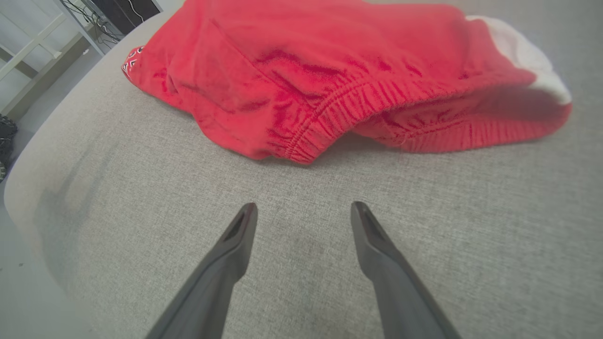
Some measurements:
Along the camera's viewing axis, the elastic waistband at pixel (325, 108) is one hundred six millimetres out.
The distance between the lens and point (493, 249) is ninety-eight millimetres.
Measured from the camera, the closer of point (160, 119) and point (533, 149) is point (533, 149).
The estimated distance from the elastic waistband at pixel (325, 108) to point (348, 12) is sixty-five millimetres.
